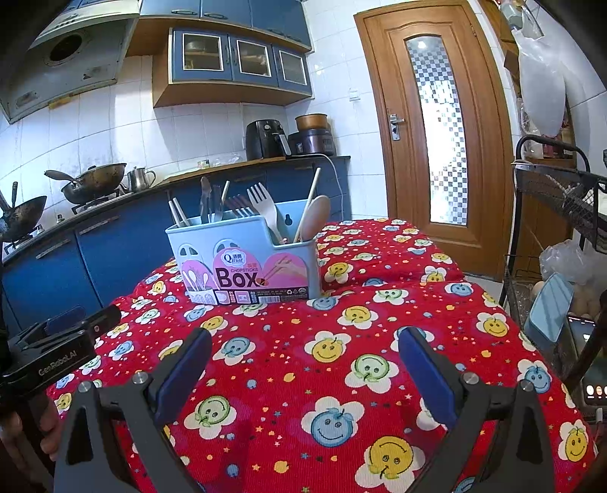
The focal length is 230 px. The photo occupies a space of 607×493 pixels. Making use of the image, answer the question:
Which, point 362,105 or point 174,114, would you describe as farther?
point 362,105

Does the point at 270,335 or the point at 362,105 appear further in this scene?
the point at 362,105

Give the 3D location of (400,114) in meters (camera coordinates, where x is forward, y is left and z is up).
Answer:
(1.162, -0.612, 0.946)

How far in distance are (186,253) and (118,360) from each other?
0.534ft

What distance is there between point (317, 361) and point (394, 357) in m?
0.062

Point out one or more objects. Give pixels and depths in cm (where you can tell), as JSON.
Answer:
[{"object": "black wire rack", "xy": [562, 212]}, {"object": "wooden spoon", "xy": [315, 218], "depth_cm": 22.2}, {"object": "box", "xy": [247, 262], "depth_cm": 25.9}, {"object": "pale fork", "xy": [264, 205], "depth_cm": 29.2}]

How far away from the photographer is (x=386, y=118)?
123.1cm

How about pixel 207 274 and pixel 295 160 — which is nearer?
pixel 207 274

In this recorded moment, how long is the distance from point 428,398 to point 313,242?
20.3 cm

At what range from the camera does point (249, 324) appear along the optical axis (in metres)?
0.239

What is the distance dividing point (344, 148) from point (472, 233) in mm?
1060

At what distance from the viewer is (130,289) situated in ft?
2.138

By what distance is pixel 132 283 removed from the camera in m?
0.656

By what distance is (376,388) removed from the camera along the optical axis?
0.140 meters

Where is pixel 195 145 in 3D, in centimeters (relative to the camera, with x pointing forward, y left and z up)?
(118.9, 66.7, 72.7)

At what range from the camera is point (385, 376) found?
0.148 metres

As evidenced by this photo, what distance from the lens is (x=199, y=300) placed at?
29.6 centimetres

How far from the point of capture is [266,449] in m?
0.108
